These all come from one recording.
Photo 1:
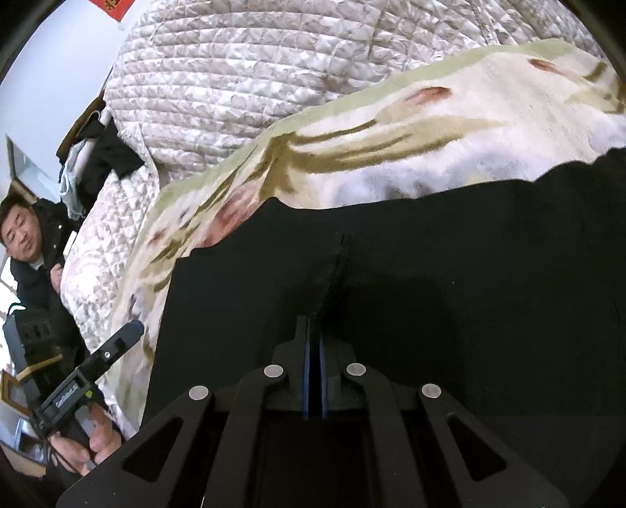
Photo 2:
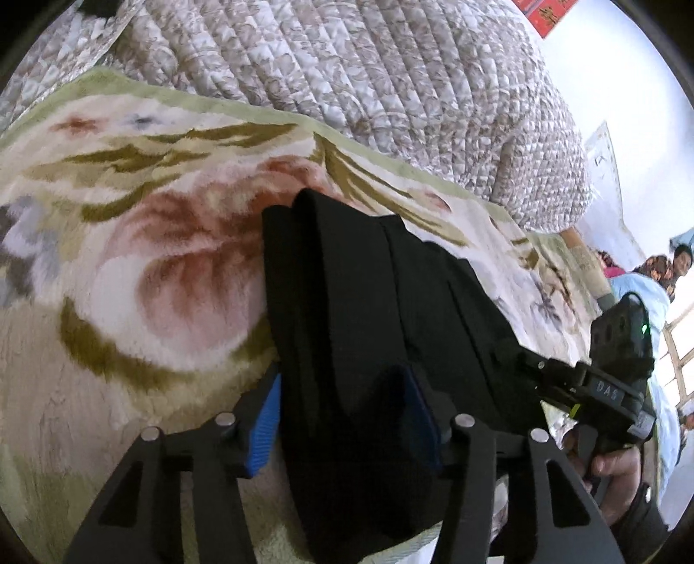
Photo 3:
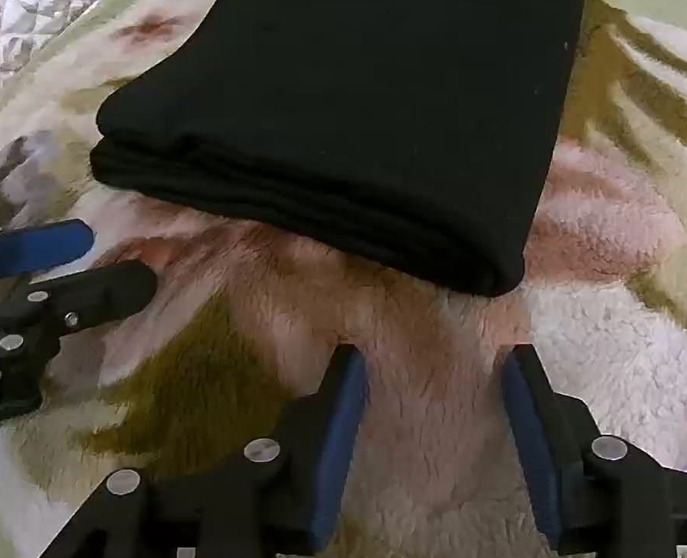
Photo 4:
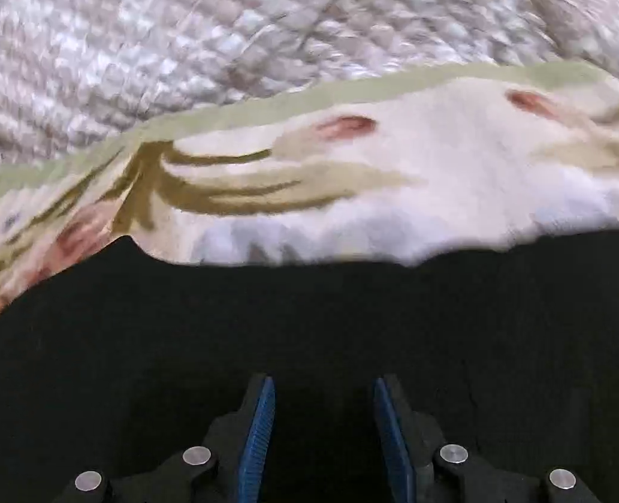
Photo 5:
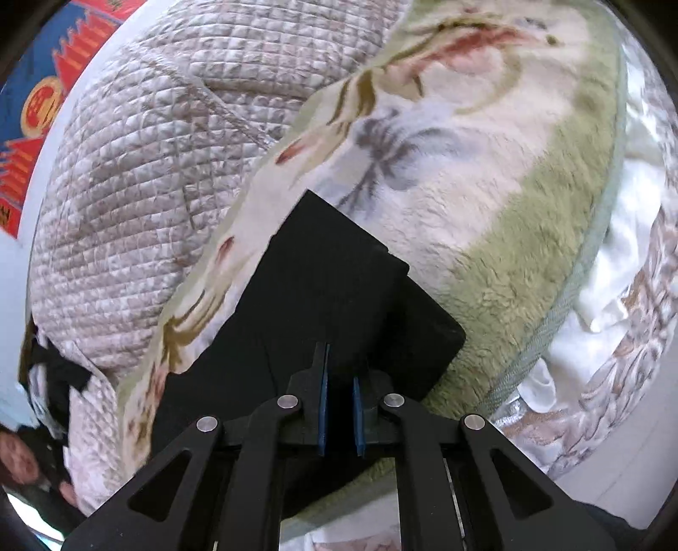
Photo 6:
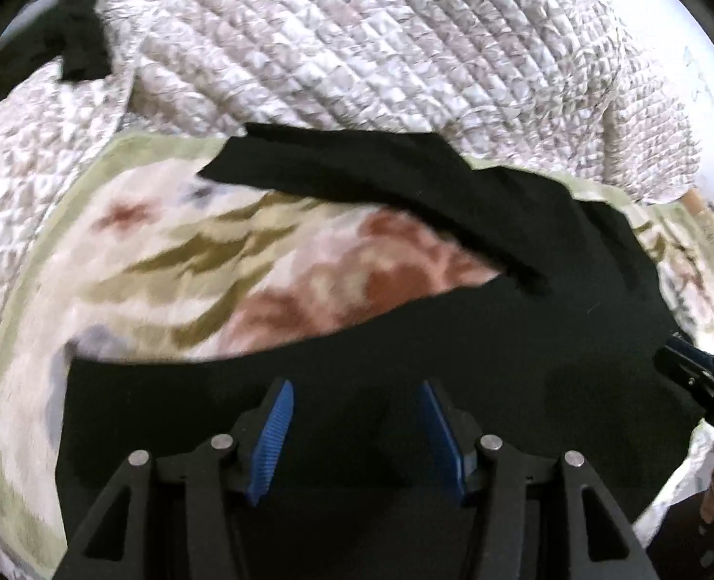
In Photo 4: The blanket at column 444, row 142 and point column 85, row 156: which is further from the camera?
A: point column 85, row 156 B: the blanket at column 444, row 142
A
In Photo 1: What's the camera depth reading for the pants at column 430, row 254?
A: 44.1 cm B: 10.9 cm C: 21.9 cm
B
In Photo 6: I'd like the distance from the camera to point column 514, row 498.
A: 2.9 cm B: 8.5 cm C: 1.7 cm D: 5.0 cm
D
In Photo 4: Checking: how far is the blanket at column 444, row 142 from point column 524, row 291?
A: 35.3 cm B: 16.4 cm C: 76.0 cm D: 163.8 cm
B
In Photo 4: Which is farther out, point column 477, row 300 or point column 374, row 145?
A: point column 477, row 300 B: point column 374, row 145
B
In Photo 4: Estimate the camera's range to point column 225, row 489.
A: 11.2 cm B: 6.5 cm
B
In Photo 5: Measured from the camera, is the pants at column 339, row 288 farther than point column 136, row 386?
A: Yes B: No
B
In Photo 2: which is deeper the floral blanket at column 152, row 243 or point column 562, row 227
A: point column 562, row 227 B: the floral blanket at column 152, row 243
A
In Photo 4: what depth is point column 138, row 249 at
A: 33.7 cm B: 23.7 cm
B
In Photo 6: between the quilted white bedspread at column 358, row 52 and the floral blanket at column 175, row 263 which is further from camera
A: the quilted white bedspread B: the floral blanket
A
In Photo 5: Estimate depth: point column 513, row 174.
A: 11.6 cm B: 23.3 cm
A
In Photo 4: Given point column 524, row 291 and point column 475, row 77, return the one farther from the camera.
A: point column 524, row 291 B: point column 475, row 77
B
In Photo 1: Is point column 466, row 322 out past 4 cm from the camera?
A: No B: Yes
B
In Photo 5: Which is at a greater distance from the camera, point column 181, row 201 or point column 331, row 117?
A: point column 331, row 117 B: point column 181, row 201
B
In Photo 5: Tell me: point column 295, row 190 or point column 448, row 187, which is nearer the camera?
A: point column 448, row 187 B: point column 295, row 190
A
